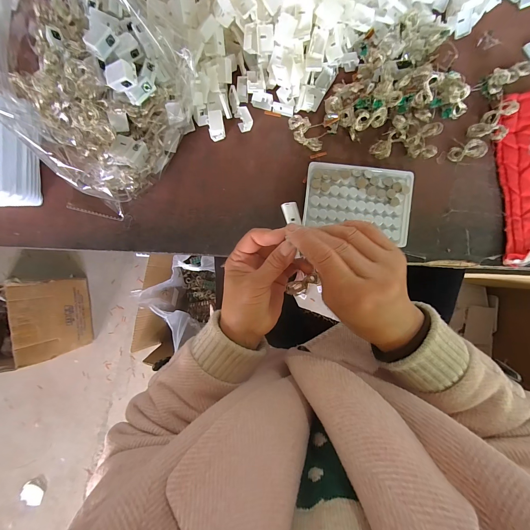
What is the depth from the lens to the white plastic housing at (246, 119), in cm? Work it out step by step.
Opposite edges: (244, 106), (246, 132)
Real size across the line of sight ~ 3.4 cm
Size in the image = sqrt((246 - 244)**2 + (132 - 106)**2) = 26 px
Focal length ~ 260 px
Depth = focal length * real size / size in the image = 260 * 3.4 / 26 = 34.0 cm
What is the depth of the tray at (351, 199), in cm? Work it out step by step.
Opposite edges: (304, 198), (411, 210)
Real size across the line of sight ~ 13.5 cm
Size in the image = sqrt((411 - 304)**2 + (210 - 198)**2) = 108 px
Depth = focal length * real size / size in the image = 260 * 13.5 / 108 = 32.5 cm
